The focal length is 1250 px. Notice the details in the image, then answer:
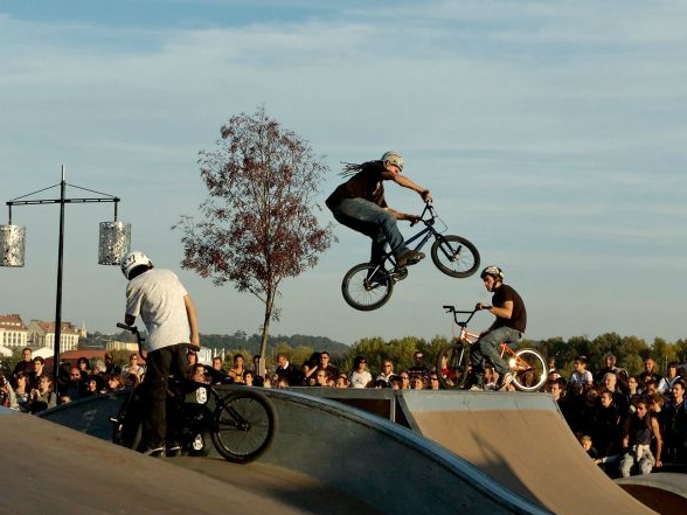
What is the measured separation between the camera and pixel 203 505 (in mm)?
7531

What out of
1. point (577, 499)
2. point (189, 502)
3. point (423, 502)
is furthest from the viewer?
point (577, 499)

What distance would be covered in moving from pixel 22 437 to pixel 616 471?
37.2 ft

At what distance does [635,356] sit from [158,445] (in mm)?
42445

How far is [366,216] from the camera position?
1339cm

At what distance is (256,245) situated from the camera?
29.1 meters

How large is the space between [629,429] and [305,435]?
8805 millimetres

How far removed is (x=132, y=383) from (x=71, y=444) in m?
9.10

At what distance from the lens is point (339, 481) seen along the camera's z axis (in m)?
9.51

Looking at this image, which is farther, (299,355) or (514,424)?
(299,355)

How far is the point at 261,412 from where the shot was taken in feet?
32.8

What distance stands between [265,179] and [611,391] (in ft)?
44.4

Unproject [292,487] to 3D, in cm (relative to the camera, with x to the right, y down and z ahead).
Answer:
(-38, 172, 937)

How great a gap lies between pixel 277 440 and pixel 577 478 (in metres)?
4.52

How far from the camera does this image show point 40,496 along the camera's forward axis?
6.71 metres

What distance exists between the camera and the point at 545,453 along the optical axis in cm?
1313

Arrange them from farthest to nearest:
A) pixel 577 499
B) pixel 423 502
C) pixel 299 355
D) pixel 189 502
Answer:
pixel 299 355, pixel 577 499, pixel 423 502, pixel 189 502

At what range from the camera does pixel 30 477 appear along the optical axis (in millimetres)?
7135

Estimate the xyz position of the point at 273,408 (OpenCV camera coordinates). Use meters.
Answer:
(-0.55, 1.19, 9.93)

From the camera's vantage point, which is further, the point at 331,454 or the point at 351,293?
the point at 351,293

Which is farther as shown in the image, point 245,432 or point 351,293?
point 351,293

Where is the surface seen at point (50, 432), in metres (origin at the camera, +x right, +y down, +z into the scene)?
(-1.95, 1.17, 8.50)

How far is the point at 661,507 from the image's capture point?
47.0 feet
